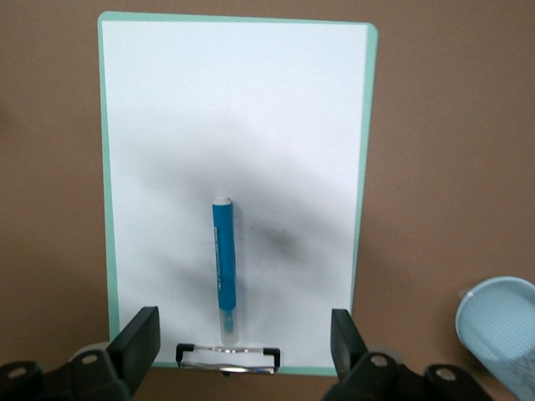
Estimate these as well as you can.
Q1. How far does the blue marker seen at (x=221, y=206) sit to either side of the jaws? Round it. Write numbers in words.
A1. left by one inch

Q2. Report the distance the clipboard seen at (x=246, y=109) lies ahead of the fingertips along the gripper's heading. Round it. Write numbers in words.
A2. five inches

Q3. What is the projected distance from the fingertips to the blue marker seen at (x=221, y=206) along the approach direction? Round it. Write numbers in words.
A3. four inches

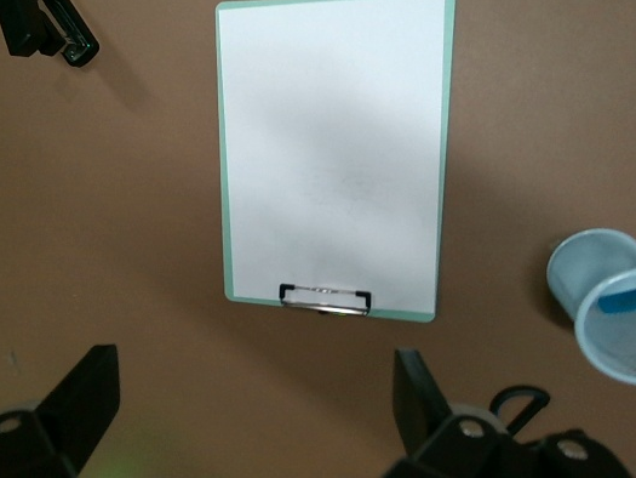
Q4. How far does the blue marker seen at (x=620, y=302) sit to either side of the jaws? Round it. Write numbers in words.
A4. right by eleven inches

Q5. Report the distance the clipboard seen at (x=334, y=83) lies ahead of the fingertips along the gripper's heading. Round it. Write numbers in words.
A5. twelve inches

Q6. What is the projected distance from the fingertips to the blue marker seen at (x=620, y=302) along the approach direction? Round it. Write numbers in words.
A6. eight inches

